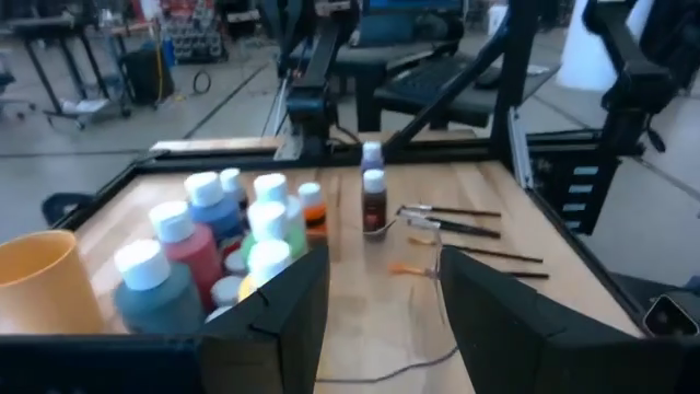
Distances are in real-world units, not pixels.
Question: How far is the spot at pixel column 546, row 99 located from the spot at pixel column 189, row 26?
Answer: 476 centimeters

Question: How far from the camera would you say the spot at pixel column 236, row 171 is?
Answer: 48 centimeters

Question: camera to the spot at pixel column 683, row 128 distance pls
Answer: 295 centimeters

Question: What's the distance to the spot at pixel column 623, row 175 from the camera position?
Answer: 236 centimeters

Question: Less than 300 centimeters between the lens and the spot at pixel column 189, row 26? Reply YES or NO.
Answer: NO

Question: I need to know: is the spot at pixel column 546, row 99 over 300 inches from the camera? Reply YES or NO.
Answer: NO

